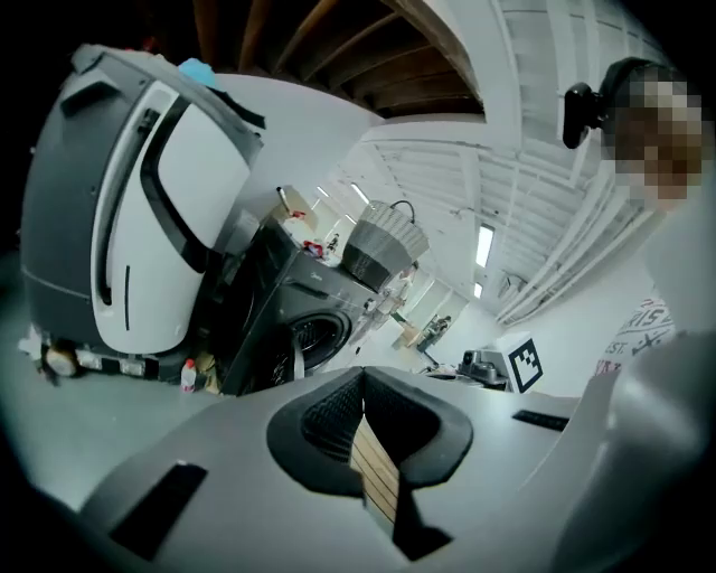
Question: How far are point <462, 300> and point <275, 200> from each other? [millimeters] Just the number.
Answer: 5556

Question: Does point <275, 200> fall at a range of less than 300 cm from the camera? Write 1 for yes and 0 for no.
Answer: 1

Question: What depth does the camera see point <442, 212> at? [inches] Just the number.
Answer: 107.0

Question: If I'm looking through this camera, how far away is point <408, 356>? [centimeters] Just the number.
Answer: 407.0

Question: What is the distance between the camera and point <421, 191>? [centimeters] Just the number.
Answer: 268.4

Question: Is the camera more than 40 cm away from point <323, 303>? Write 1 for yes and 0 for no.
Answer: 1

